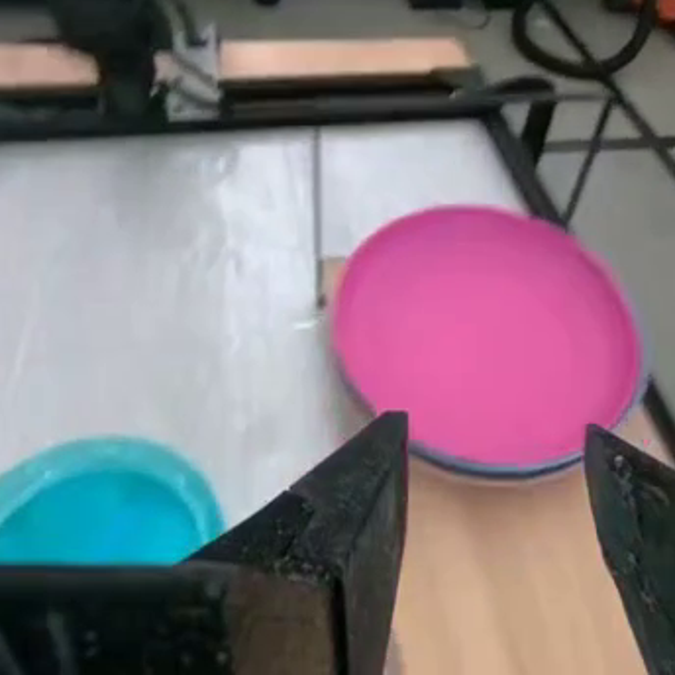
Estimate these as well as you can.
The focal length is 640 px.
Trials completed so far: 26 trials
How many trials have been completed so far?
26 trials have been completed so far.
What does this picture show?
A robot gripper is held over a work surface with a round pink dish and a round blue container on it.
The magenta plate seen at <487, 358> — how far ahead of the fingertips along the approach axis? Round it.
About 27 centimeters.
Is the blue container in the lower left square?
No, it's round.
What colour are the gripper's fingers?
Black
